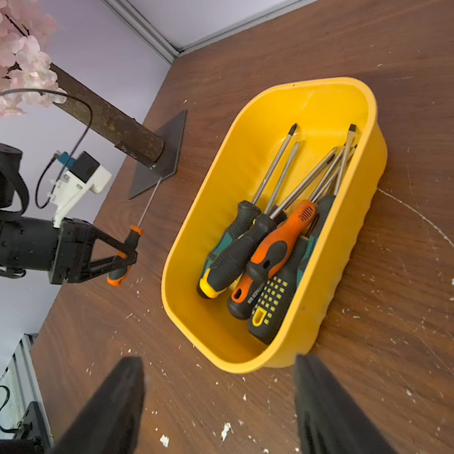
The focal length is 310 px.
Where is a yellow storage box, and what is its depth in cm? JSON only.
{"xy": [326, 105], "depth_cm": 31.3}
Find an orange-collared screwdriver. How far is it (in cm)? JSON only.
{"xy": [120, 273], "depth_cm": 44.4}
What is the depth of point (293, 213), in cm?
29.8
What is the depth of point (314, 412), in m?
0.079
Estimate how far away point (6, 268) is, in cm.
31.1
